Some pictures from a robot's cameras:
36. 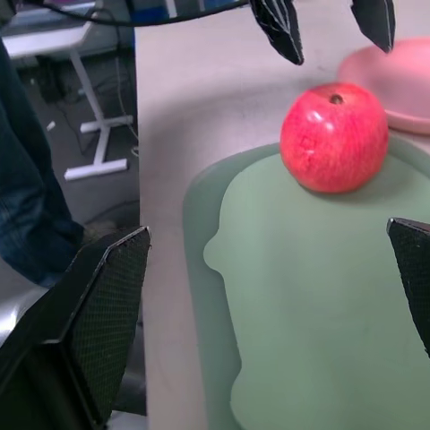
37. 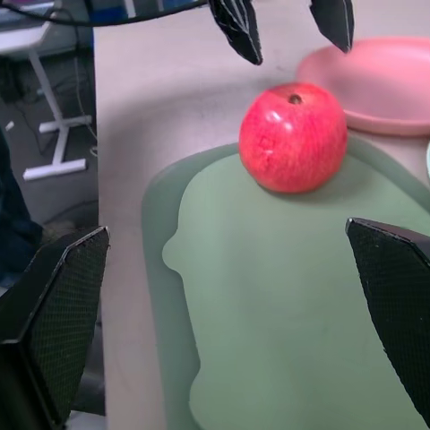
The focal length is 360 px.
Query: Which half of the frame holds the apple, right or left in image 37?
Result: right
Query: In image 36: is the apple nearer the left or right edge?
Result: right
